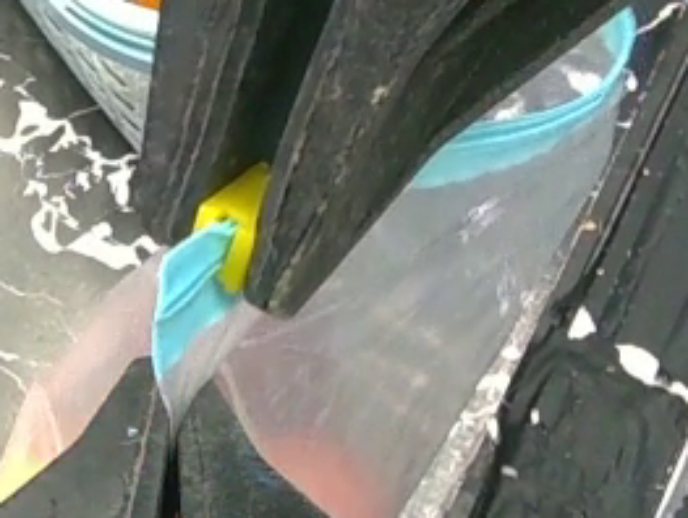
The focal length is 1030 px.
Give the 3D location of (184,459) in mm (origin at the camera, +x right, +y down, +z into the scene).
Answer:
(-17, 21, 107)

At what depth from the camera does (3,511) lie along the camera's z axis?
8.7 centimetres

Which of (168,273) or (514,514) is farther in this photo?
(514,514)

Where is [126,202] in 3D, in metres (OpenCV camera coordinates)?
(-0.097, -0.025, 0.449)

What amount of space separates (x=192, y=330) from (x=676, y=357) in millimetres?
384

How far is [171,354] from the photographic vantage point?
4.59 inches

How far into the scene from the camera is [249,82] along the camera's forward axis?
111 mm

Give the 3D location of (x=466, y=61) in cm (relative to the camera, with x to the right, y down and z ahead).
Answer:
(1.4, -2.2, 12.0)

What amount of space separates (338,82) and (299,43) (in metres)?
0.02

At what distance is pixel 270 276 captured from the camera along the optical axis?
117 millimetres

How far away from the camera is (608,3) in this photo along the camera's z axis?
0.13 meters

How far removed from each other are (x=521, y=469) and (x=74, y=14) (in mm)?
268

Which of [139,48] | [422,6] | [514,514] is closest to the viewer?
[422,6]

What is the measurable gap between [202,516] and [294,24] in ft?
0.18

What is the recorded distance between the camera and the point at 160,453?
0.359 feet

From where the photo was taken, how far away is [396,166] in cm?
11.6

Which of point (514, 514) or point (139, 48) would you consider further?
point (514, 514)

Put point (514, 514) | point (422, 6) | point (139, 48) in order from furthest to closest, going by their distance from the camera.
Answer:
point (514, 514) > point (139, 48) > point (422, 6)

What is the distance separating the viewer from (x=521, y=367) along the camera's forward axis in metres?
0.46

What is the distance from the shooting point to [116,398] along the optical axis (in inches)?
4.82

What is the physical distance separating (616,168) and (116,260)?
230 millimetres
